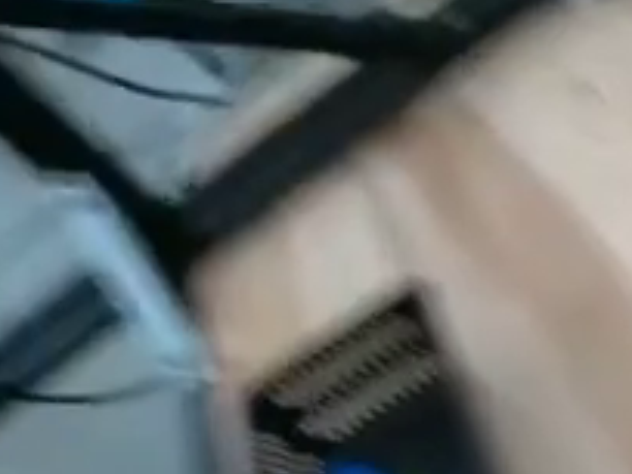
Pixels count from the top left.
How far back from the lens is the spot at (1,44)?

About 619 mm.

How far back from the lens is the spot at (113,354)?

About 720 mm.

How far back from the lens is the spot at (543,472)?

About 416 mm.

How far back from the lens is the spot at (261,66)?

About 821 mm.

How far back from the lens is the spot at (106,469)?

About 2150 mm.

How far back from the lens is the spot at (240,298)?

About 656 mm.

